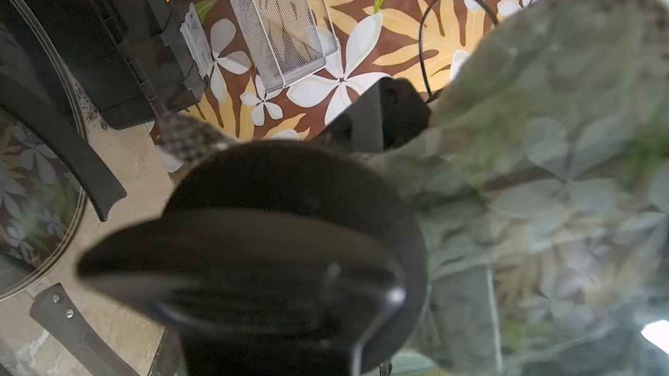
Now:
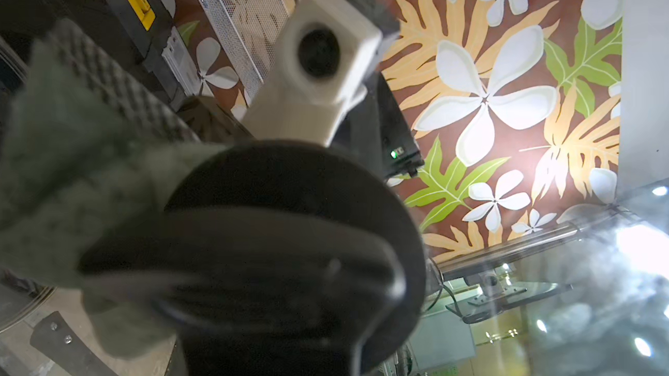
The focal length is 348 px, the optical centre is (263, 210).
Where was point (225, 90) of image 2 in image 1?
[236, 75]
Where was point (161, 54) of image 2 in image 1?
[179, 28]
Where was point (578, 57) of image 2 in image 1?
hidden
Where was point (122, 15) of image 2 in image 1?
out of view
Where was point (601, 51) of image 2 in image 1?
hidden
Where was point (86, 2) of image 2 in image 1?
out of view
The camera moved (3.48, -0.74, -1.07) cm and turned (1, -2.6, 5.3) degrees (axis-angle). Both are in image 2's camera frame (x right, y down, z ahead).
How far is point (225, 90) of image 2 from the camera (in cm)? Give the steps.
In image 1: (236, 75)
Lens distortion: small, but non-square pixels can throw off triangulation
Estimated depth ~ 74.7 cm
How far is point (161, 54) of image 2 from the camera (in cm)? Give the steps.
In image 1: (179, 28)
Lens distortion: small, but non-square pixels can throw off triangulation
Estimated depth ~ 54.1 cm
